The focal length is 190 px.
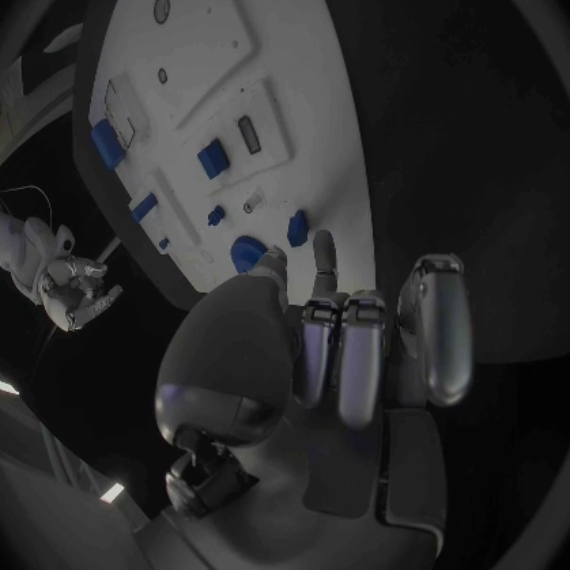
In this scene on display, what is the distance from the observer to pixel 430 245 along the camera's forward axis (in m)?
0.131

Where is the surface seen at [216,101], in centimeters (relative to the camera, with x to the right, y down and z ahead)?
(-5.7, -12.0, 11.7)

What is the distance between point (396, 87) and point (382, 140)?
0.031 m

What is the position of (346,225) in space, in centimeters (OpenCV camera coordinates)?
(5.3, -4.1, 15.1)

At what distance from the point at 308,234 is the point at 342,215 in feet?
0.129

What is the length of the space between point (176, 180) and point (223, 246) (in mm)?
97

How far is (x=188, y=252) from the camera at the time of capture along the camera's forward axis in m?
0.305

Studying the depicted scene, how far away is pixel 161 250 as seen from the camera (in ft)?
1.069

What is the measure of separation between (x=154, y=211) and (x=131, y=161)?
0.260ft

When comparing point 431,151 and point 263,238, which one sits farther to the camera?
point 263,238

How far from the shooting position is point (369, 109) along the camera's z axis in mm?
92

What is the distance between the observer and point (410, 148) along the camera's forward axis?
9.5 centimetres

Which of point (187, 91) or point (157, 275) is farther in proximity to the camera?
point (157, 275)

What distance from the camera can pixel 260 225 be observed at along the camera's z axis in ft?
0.634

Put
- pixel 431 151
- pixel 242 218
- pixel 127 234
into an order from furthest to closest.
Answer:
pixel 127 234 > pixel 242 218 > pixel 431 151

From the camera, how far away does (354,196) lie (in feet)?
0.432

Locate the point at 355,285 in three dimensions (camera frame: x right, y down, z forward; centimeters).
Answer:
(7.6, 0.0, 19.1)

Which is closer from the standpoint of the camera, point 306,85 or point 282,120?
point 306,85

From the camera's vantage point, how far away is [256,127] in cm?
11.6

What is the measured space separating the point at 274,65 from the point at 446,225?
0.529 feet

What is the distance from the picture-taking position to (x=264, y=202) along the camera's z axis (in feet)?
0.561

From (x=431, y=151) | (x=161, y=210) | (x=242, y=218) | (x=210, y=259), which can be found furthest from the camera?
(x=210, y=259)

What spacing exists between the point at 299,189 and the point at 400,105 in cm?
9.4
